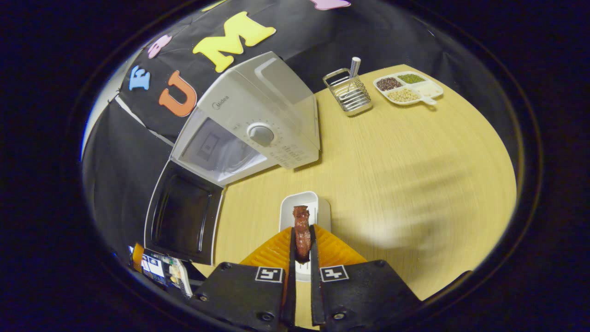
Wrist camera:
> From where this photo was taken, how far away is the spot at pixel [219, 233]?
Around 15.1 in.
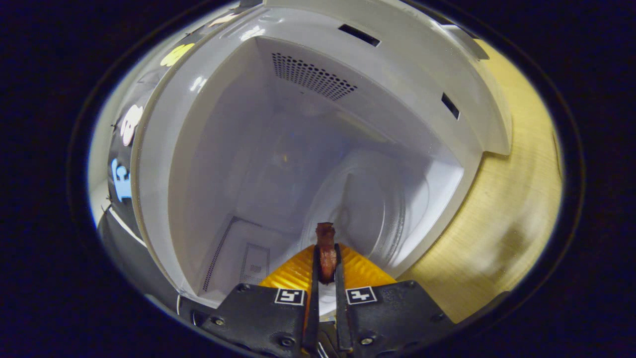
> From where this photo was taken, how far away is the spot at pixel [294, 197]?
Around 12.1 in.
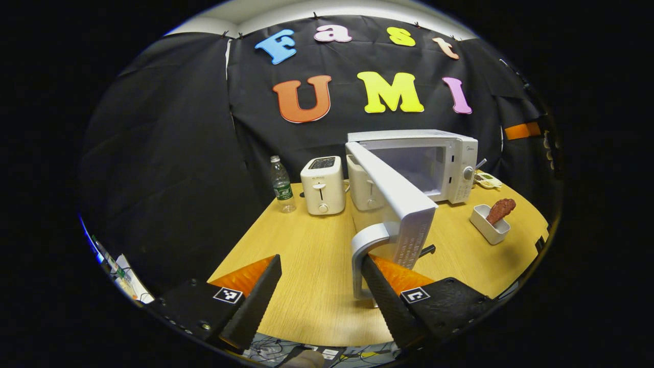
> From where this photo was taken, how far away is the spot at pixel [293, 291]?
Around 9.9 in.
